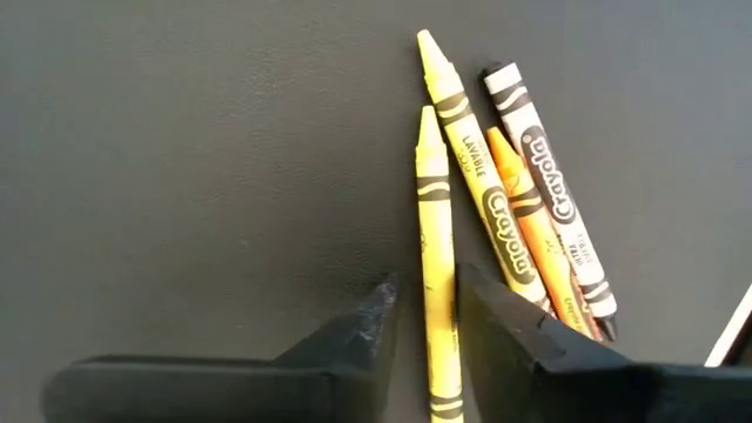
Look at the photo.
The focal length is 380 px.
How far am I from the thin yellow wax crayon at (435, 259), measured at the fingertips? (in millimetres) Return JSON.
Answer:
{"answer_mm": 12}
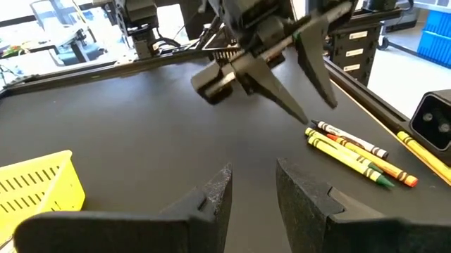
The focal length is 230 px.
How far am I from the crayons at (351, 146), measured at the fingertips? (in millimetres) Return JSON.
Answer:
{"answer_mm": 175}
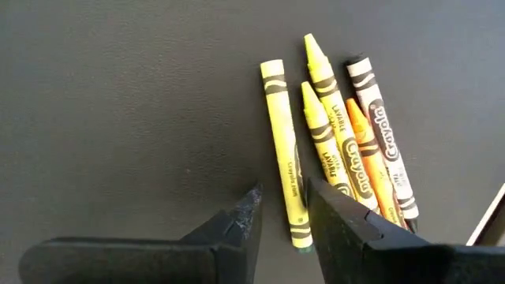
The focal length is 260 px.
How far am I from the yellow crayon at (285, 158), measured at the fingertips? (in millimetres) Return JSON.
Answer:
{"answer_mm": 16}
